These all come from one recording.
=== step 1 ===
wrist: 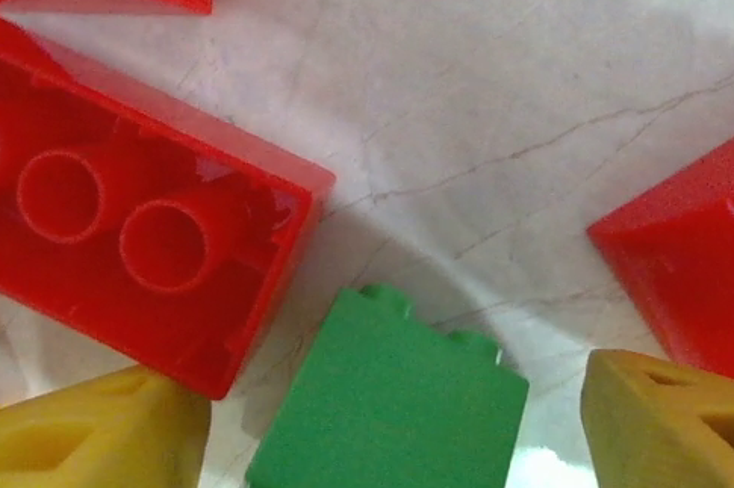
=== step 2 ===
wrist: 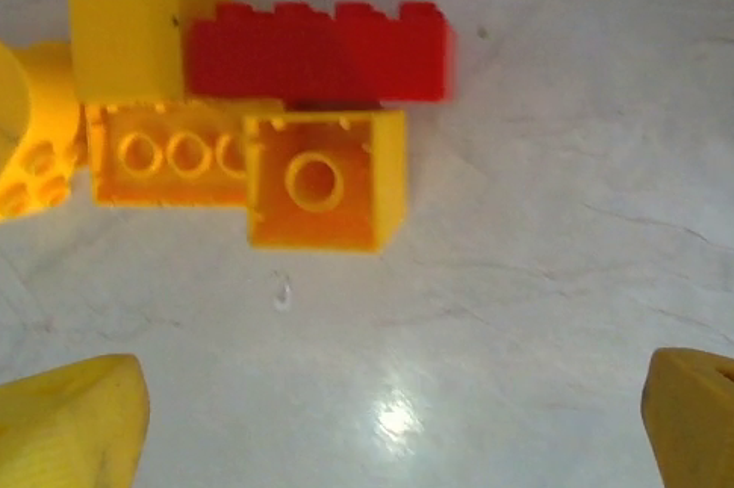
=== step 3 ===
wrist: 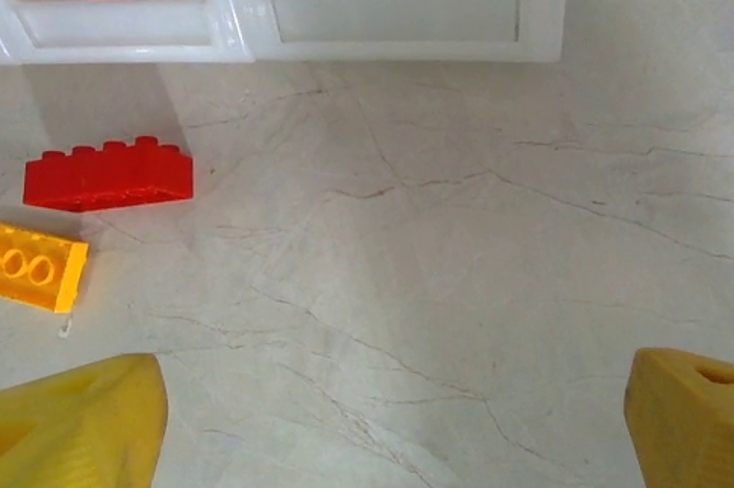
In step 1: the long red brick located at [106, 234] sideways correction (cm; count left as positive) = +4.1
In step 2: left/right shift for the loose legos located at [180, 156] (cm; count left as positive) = +6.2
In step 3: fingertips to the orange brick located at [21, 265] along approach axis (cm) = 15.3
